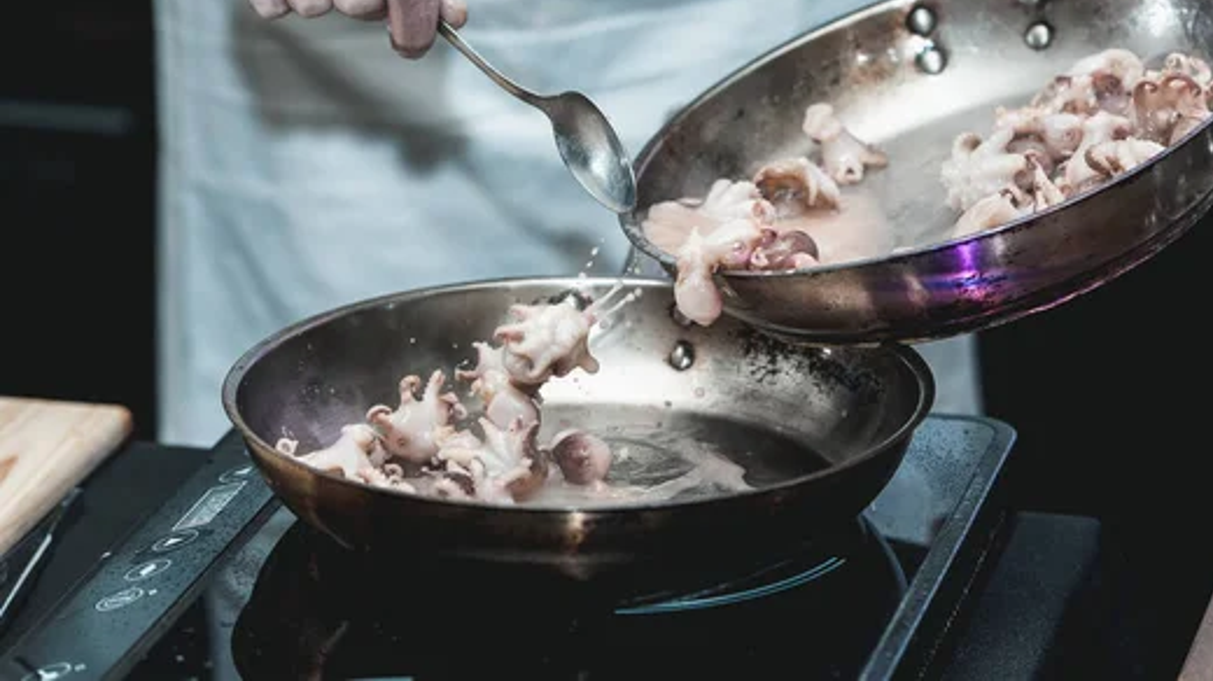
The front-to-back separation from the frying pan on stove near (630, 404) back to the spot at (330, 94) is 32.5 cm.
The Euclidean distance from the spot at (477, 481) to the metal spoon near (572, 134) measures 18.2 cm.
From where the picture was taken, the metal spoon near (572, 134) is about 120.7 cm away.
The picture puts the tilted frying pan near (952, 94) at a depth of 128.3 cm.
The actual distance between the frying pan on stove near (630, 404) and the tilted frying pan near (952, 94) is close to 21.1 cm.
